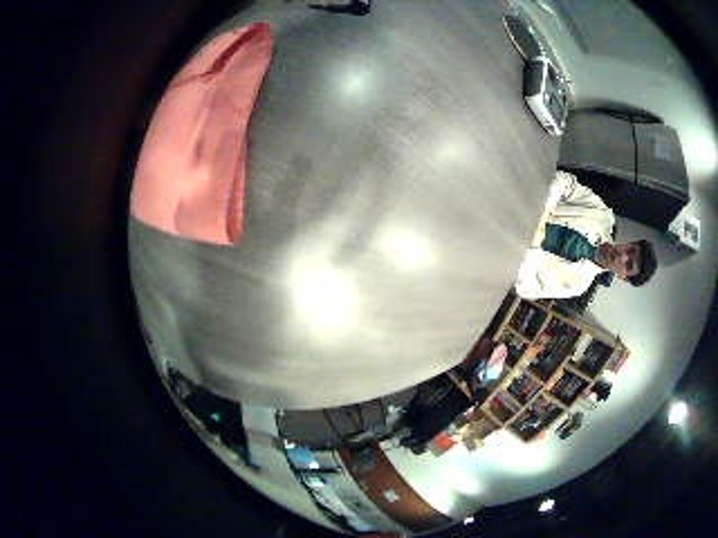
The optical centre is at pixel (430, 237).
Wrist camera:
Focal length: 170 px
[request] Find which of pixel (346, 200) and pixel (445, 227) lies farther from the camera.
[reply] Pixel (445, 227).
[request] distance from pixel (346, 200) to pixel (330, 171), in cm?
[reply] 3.1 centimetres.
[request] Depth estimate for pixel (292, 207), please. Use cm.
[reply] 12.2 centimetres.
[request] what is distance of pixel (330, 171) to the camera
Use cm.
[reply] 13.3 centimetres.
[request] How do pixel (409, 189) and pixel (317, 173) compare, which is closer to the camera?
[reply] Pixel (317, 173).
